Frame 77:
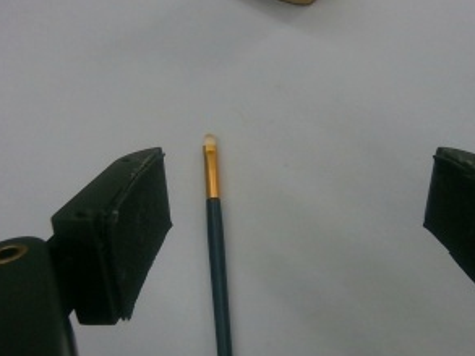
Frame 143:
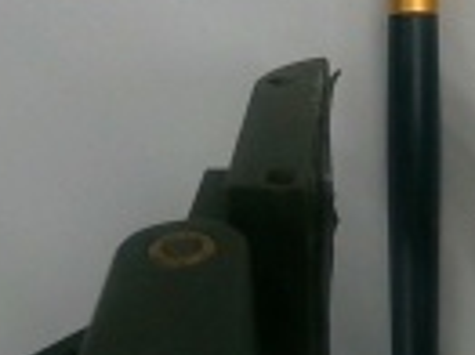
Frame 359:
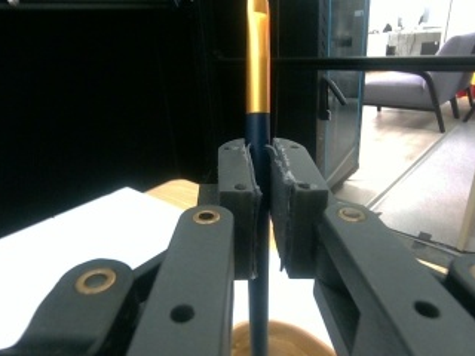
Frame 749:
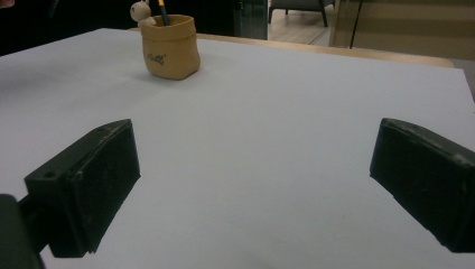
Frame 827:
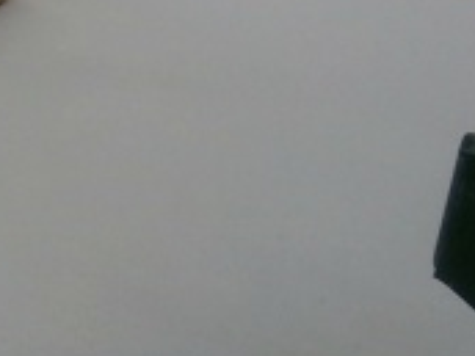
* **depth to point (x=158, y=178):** 23 cm
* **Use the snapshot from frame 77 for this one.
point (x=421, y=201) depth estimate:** 18 cm
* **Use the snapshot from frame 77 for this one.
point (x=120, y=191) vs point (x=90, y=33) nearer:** point (x=120, y=191)
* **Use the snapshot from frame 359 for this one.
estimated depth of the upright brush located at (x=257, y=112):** 9 cm
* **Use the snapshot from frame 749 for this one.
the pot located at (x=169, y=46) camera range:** 34 cm
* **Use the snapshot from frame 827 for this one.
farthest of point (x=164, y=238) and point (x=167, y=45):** point (x=167, y=45)
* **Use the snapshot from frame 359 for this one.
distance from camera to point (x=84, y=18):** 100 cm
